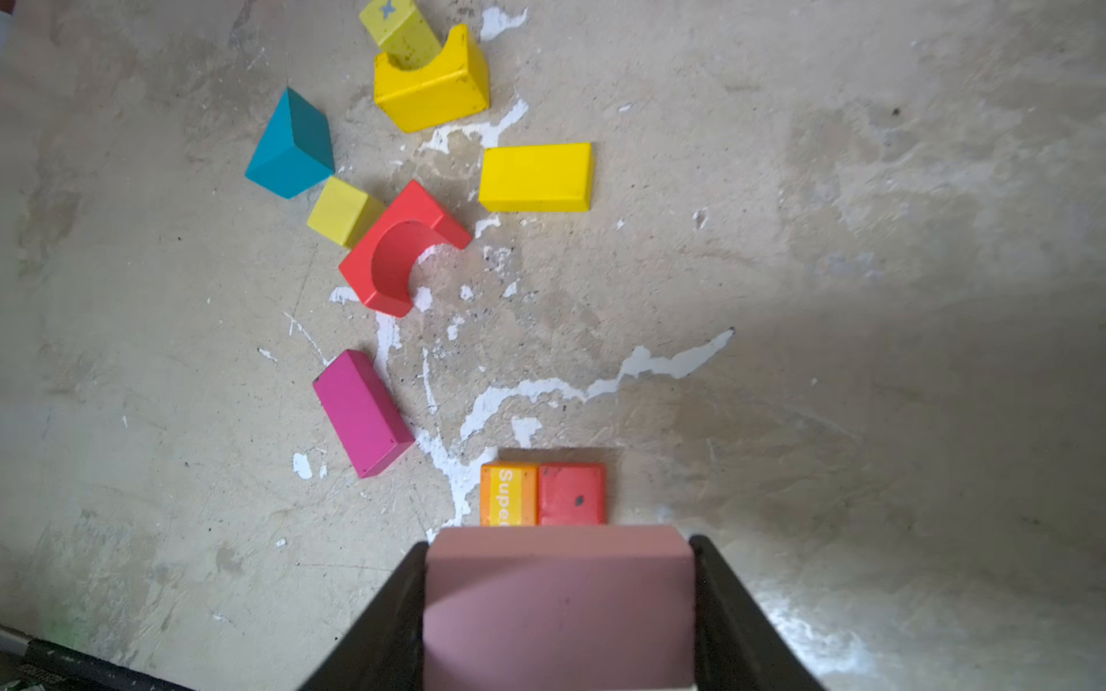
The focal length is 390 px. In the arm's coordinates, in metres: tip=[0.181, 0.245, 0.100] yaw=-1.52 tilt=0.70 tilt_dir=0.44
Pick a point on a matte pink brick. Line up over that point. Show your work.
Matte pink brick: at (559, 603)
Spot straight below the gripper: (548, 566)
Error right in the picture ≈ 0.008 m
Error up in the picture ≈ 0.001 m
Picture right, in the arm's axes = (cos(yaw), sin(yaw)) = (cos(-1.52), sin(-1.52)) = (0.051, -0.999)
Picture up, in the arm's axes = (-sin(yaw), cos(yaw)) = (0.999, 0.051)
Move = error right × picture right + error up × picture up = 0.008 × (0.051, -0.999) + 0.001 × (0.999, 0.051) = (0.001, -0.008) m
New position = tip + move = (0.181, 0.245) + (0.001, -0.008) = (0.182, 0.237) m
Length of the move = √(0.001² + (-0.008)²) = 0.008 m
Lined up already (within 0.02 m)? 0.008 < 0.02, so yes
